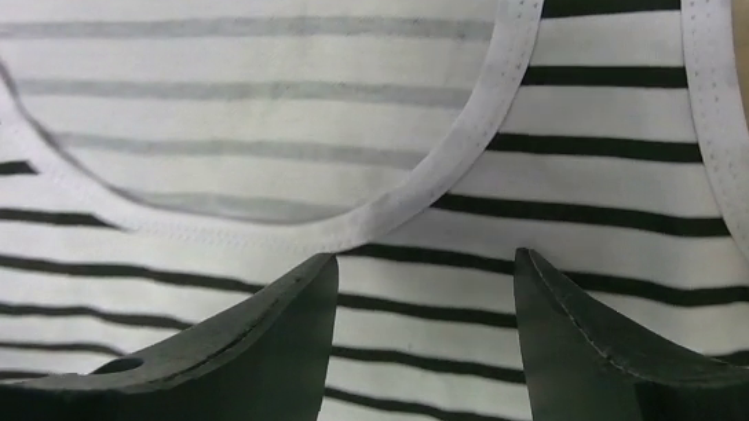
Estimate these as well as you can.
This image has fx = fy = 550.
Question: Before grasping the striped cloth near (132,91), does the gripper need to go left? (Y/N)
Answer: Y

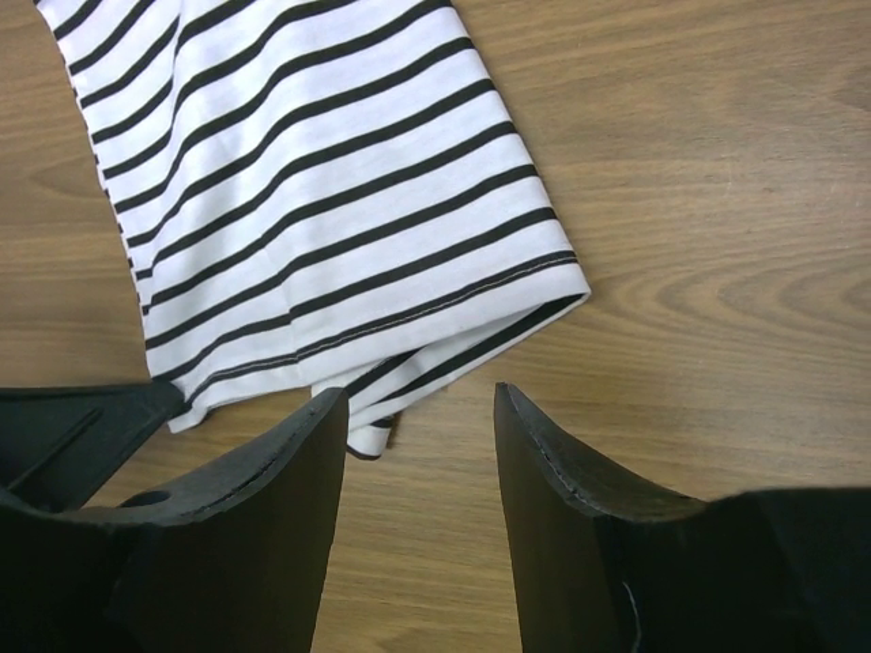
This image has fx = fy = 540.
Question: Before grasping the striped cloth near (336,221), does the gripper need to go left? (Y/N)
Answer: Y

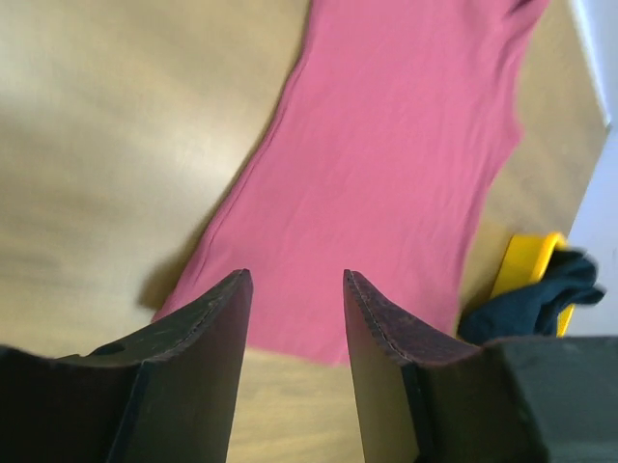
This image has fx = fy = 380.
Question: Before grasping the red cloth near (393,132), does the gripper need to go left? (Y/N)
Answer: N

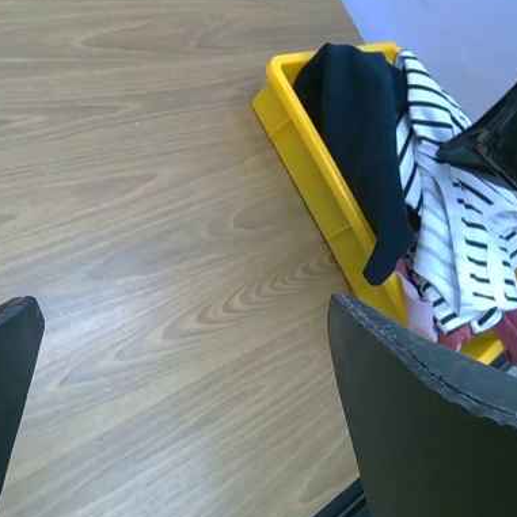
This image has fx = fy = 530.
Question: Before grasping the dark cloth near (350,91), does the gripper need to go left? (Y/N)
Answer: N

